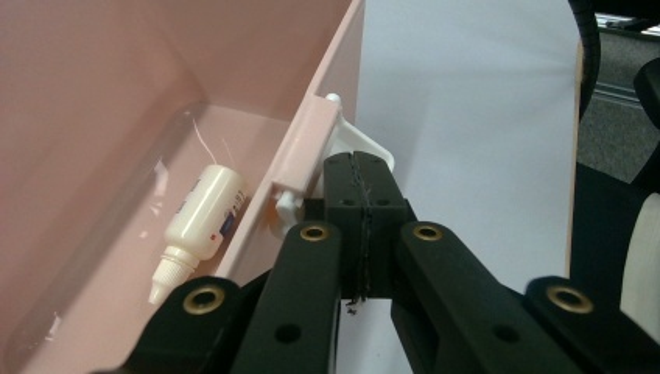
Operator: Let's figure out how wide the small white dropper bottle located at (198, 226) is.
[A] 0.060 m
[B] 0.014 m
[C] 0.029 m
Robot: [C] 0.029 m
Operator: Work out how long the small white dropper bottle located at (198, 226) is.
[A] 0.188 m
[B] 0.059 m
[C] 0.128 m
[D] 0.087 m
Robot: [D] 0.087 m
